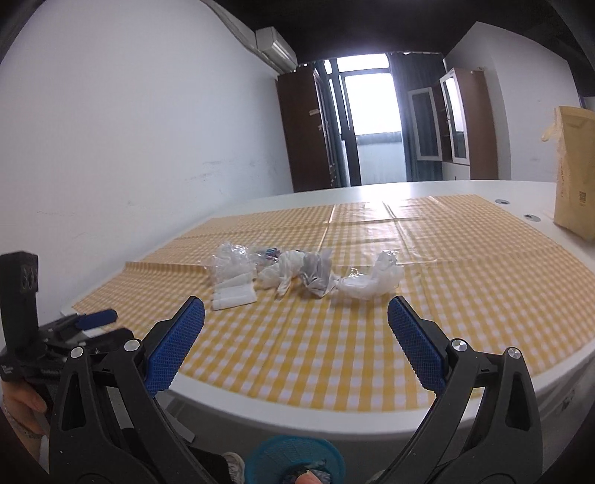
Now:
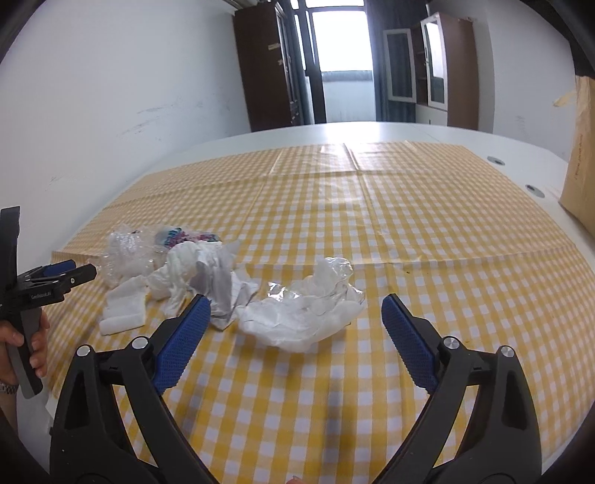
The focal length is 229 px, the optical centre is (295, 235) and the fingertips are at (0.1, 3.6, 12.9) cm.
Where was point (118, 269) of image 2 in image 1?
[228, 268]
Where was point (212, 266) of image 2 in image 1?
[316, 259]
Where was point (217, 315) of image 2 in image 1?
[319, 288]
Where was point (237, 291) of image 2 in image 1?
[330, 275]
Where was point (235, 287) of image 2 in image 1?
[330, 273]
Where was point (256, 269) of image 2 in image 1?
[337, 269]
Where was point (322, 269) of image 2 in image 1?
[382, 255]
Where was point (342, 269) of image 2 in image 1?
[392, 254]
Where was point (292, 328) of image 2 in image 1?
[369, 282]
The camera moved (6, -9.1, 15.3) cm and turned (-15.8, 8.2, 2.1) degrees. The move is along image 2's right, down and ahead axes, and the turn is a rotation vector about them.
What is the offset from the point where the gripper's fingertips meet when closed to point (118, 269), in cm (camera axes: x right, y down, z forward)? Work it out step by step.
Same point in image 1: (228, 268)
Lens distortion: too large to triangulate
Depth ≈ 24.2 cm
Right of the camera ≈ -24.2 cm
Down from the camera ≈ 4.6 cm
Offset = (right, down, depth) - fingertips = (-24.2, 4.6, 24.2) - (0.1, 3.6, 12.9) = (-24.3, 1.0, 11.3) cm
Is that point where the fingertips would close? no
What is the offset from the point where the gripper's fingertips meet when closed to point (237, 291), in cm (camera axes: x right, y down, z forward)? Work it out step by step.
Same point in image 1: (330, 275)
Lens distortion: small
Without the rotation = (330, 275) rotated by (15.8, -8.2, -2.1) degrees = (297, 210)
Disparity in y = 210 - 291 = -81 px
Pixels from centre = 210 - 235 = -25 px
Depth = (focal length · move down - pixels from centre · move ahead) / disparity = (229 · (-9.1) - (-25) · 15.3) / (-81) = (-2083.9 - (-382.5)) / (-81) = -1701.4 / (-81) = 21.0 cm
Right of the camera ≈ -5.5 cm
Down from the camera ≈ 5.3 cm
Offset = (right, down, depth) - fingertips = (-5.5, 5.3, 21.0) - (0.1, 3.6, 12.9) = (-5.6, 1.7, 8.1) cm
Is that point where the fingertips would close? no
